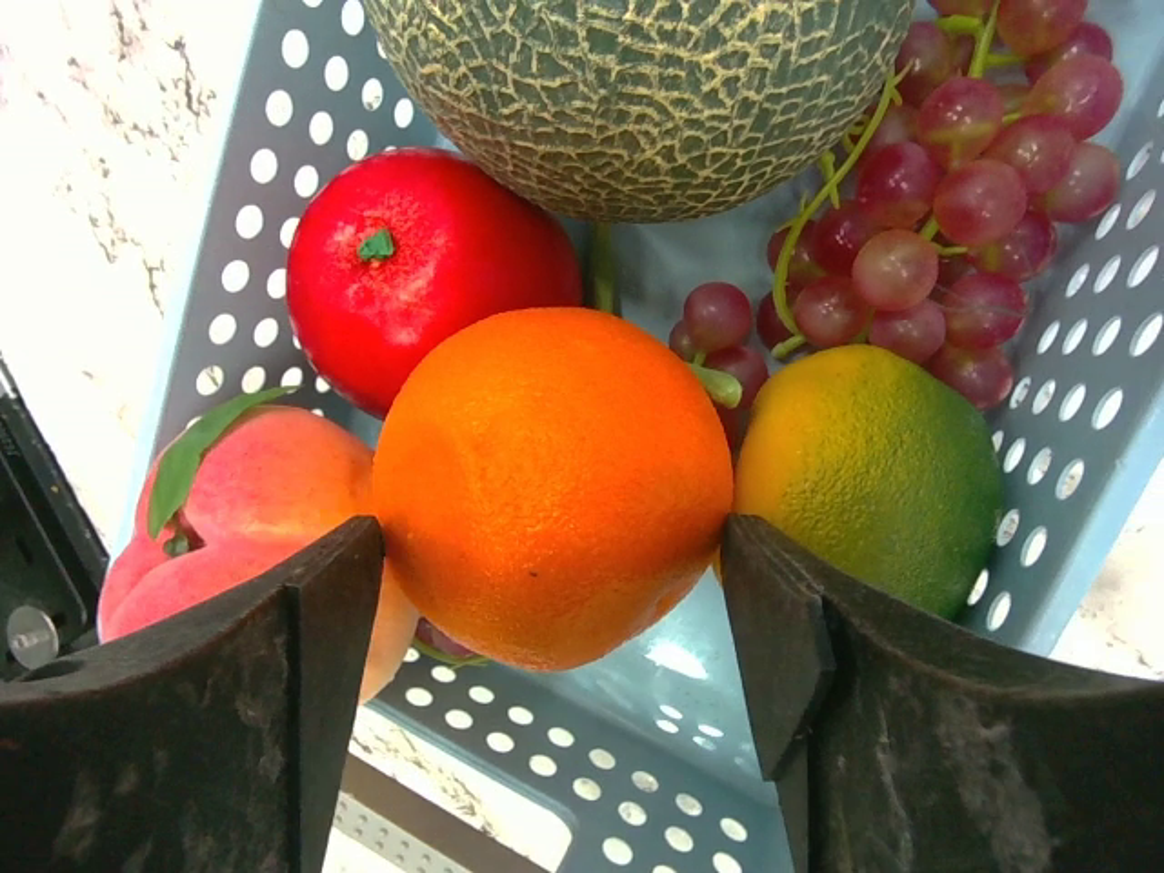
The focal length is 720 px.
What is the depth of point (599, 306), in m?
0.221
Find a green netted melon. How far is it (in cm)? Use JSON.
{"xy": [615, 110], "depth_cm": 12.8}
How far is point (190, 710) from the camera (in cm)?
7.3
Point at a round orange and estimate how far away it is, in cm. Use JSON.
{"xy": [551, 468], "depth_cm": 12.5}
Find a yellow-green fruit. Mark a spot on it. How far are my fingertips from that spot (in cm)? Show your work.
Where the fingertips would meet: pixel (552, 528), depth ≈ 14.9 cm
Yellow-green fruit: pixel (866, 459), depth ≈ 14.5 cm
Forward = object depth - fingertip depth = 14.5 - 14.9 = -0.4 cm
Right of the fingertips ≈ 6.4 cm
Down from the fingertips ≈ -1.4 cm
Distance = sqrt(forward^2 + right^2 + down^2) = sqrt((-0.4)^2 + 6.4^2 + (-1.4)^2) = 6.6 cm
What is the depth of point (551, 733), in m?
0.227
